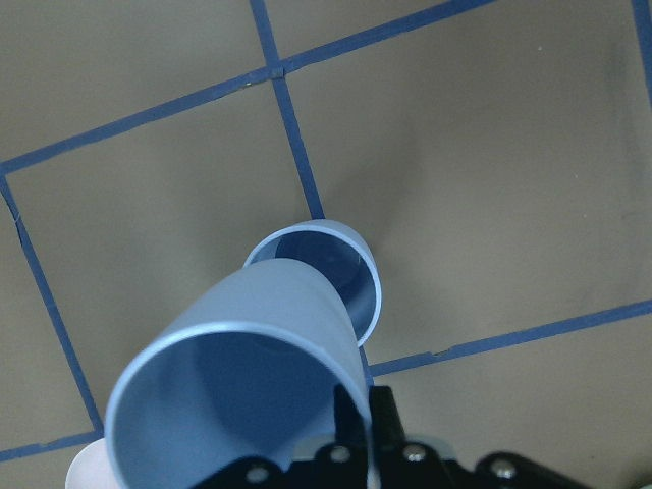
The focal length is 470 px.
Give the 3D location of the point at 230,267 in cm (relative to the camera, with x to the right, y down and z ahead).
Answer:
(-7.6, 1.8, 36.8)

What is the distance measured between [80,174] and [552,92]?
35.1 centimetres

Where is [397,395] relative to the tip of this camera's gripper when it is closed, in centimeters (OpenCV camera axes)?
(4.3, 6.0, 21.0)

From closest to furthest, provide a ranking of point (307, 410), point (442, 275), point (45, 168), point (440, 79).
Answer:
point (307, 410) → point (440, 79) → point (442, 275) → point (45, 168)

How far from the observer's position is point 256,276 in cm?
18.0

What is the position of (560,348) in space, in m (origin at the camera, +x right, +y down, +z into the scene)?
(0.171, 0.077, 0.347)

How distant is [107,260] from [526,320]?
0.33 metres

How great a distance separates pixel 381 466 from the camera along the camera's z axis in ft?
0.36

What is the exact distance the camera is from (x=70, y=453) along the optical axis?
420 millimetres

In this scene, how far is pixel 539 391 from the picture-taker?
13.98 inches

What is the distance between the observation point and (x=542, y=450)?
363 mm

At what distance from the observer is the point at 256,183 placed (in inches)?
13.94

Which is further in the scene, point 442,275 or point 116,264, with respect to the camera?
point 116,264

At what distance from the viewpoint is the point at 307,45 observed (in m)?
0.33

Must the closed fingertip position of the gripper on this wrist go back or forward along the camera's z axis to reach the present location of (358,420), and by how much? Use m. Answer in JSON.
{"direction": "back", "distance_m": 0.027}

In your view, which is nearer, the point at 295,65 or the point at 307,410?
the point at 307,410

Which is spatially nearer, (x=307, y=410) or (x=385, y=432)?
(x=385, y=432)

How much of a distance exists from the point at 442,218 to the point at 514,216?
0.164 feet

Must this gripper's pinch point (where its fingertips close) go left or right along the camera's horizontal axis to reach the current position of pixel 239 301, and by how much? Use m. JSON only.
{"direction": "left", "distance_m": 0.039}

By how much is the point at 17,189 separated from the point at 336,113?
264 mm

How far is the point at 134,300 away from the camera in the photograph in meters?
0.38

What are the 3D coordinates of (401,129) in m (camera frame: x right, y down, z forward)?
(0.052, -0.081, 0.333)

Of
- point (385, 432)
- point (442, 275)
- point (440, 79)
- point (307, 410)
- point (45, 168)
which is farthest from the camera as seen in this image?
point (45, 168)

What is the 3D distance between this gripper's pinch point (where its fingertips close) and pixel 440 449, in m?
0.04

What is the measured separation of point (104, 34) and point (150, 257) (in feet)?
0.55

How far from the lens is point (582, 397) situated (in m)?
0.35

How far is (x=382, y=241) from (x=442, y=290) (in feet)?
0.19
